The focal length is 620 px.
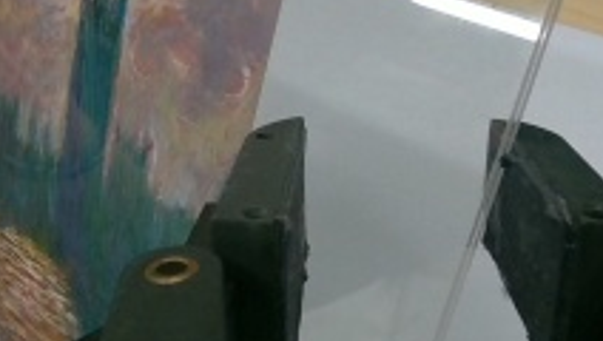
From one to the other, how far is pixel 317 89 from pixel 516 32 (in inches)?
1.66

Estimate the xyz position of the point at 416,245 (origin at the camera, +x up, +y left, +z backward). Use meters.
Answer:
(-0.014, -0.022, -0.119)

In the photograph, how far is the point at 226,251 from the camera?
74 millimetres

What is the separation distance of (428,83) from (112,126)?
3.46 inches

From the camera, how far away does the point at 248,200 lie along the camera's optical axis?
0.078 metres

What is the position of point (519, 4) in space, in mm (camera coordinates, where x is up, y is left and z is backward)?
(28, -37, -101)

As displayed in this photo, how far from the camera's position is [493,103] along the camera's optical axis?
0.088 m

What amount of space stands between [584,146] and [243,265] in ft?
0.920

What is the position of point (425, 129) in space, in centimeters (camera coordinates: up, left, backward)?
(0.8, -2.3, -11.5)

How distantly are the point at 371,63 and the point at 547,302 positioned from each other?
59 millimetres

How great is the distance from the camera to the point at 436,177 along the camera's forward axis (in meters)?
0.101

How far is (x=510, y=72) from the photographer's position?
3.65 inches

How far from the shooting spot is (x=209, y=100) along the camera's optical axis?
146 millimetres

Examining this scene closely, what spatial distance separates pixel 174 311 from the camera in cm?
6.3

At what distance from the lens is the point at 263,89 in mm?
136

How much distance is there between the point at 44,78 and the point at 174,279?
12.6 cm

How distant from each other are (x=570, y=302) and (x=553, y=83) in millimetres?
296

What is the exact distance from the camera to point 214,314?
0.062m
